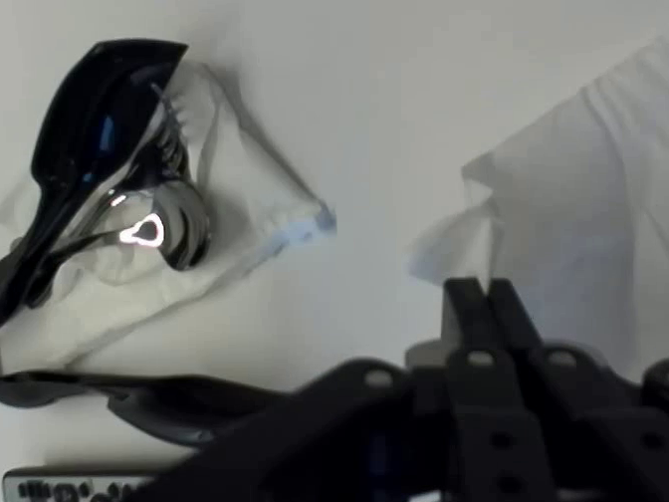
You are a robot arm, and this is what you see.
- I'd like the distance from the camera to the surface at [51, 315].
(A) 18.4 centimeters
(B) 37.3 centimeters
- B
- Checking: how far is the surface at [26, 359] from my camera right now?
(A) 410.4 centimeters
(B) 86.2 centimeters
(C) 188.1 centimeters
(D) 39.5 centimeters
- D
- The surface at [26, 359] is how far from the surface at [200, 287]?
(A) 68.1 centimeters
(B) 31.9 centimeters
(C) 14.9 centimeters
- C
- Tell me if the surface at [668, 164] is nearer to the camera than 12 centimeters.
(A) No
(B) Yes
- A
